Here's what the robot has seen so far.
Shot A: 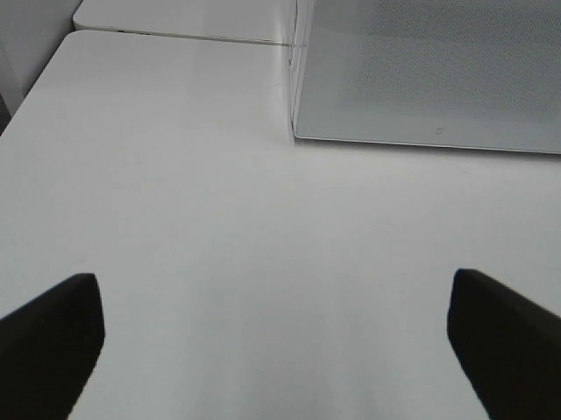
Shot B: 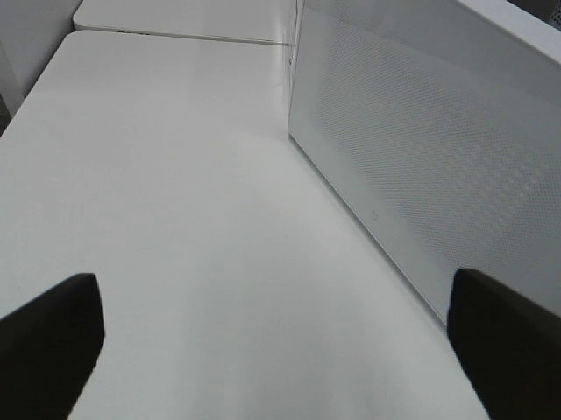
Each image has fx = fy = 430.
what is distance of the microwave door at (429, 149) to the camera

335 mm.

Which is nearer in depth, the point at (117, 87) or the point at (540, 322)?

The point at (540, 322).

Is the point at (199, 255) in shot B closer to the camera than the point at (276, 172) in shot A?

Yes.

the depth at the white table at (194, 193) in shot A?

470 mm.

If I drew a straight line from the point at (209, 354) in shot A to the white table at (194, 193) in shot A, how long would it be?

178 mm.

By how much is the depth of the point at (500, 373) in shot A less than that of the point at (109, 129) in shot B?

429 mm.

